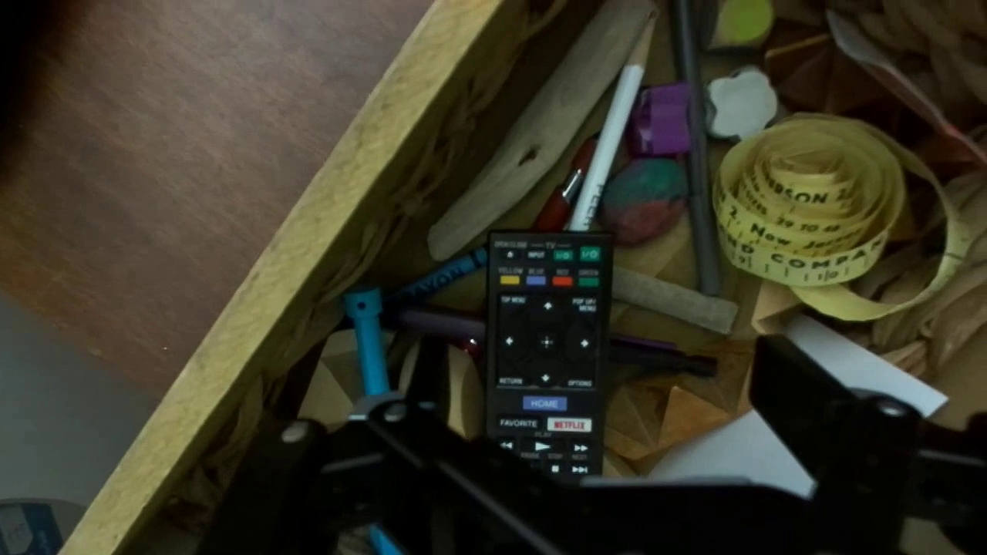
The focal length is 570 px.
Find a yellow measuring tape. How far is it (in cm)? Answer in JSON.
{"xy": [810, 195], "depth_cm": 19.9}
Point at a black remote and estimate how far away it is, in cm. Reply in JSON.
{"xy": [550, 270], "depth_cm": 20.7}
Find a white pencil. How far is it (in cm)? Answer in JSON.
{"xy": [632, 74], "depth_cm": 21.2}
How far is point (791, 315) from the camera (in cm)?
23.9
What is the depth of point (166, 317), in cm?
25.4
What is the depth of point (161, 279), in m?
0.25
